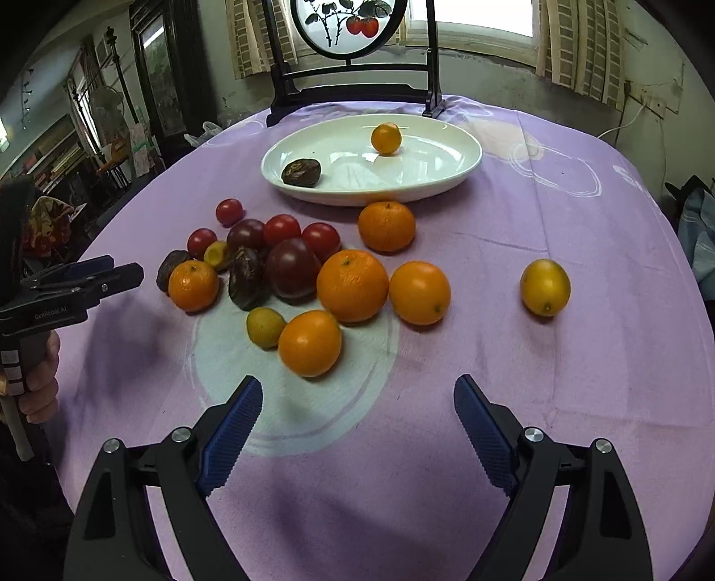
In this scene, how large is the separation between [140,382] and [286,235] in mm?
170

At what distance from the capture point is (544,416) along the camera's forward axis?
0.124 metres

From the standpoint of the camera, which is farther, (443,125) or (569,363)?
(443,125)

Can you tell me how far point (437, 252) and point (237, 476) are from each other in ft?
0.685

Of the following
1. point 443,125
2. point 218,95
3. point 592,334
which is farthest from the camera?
point 218,95

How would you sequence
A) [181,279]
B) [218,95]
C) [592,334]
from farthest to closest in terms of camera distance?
1. [218,95]
2. [181,279]
3. [592,334]

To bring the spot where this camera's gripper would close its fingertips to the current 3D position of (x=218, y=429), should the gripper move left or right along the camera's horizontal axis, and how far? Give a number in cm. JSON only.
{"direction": "left", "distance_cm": 4.6}

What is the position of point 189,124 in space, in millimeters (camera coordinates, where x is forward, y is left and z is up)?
(1111, 980, 1040)

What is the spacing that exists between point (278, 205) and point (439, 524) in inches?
11.86

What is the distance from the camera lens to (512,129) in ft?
1.129

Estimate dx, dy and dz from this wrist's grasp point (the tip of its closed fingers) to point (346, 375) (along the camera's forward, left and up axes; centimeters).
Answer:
(2.8, 0.8, -0.5)

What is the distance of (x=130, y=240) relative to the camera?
291 millimetres

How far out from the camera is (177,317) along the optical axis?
19.7 centimetres

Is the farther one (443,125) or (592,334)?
(443,125)

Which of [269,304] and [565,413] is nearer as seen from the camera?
[565,413]

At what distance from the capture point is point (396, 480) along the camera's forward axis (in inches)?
4.66

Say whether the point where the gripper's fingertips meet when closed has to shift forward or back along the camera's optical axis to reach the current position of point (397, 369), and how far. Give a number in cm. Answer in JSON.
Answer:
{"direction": "forward", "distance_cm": 2.7}

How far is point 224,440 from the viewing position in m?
0.074

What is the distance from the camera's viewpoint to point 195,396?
15.5 centimetres

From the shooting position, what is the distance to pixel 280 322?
0.166 meters

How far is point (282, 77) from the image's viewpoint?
44.4 centimetres

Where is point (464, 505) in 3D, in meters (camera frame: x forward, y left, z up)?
(0.105, -0.053, -0.102)

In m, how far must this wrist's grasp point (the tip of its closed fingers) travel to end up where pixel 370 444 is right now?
0.038

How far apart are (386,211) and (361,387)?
0.410 ft

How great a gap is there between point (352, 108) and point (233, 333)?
1.690ft

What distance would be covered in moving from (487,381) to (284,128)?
0.512 m

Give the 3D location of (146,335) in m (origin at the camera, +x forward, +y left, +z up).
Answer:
(0.190, 0.188, -0.028)
